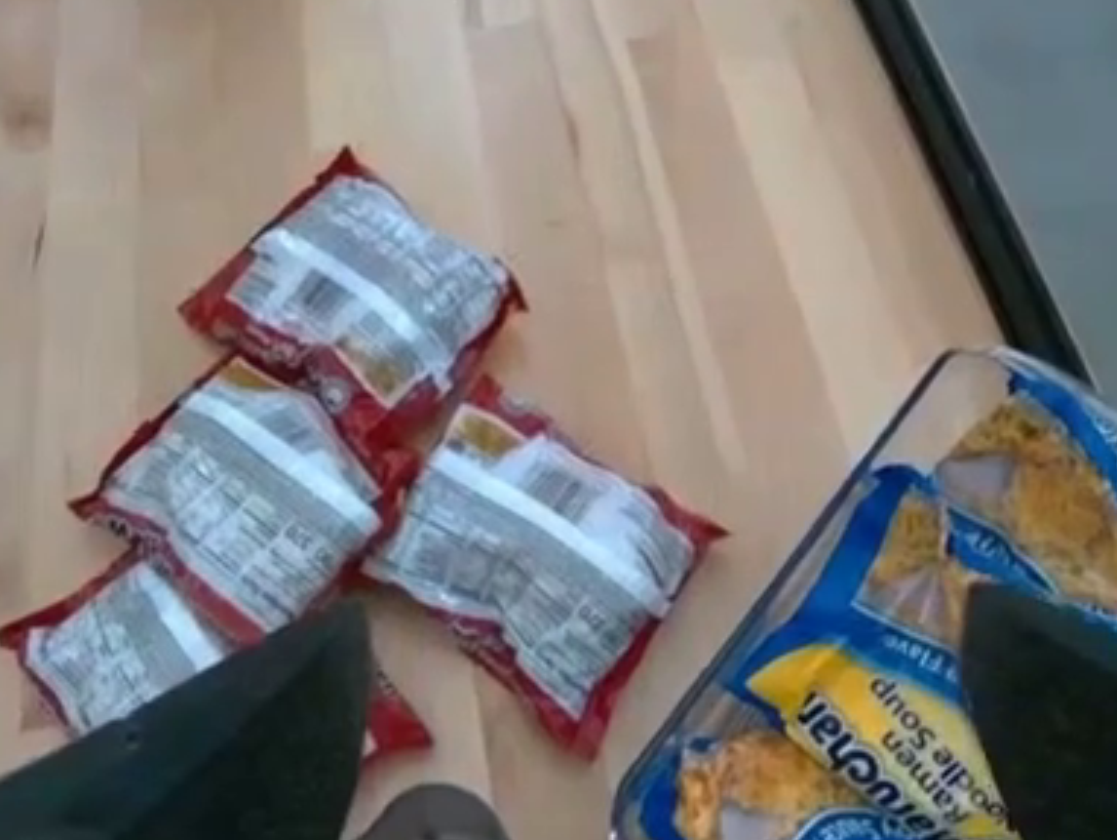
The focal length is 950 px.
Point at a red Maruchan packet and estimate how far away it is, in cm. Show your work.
Pixel: (542, 548)
Opposite edges: (413, 488), (649, 640)
Apparent size = √((649 - 413)² + (640 - 488)²) = 281 px
Physical size ≈ 11.4 cm
Depth = focal length × physical size / apparent size = 950 × 11.4 / 281 = 38.5 cm
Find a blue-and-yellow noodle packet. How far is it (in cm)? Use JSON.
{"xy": [761, 826], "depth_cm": 31.2}
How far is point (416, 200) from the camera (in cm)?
50.8
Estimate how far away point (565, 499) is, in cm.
39.3
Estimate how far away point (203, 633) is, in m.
0.366
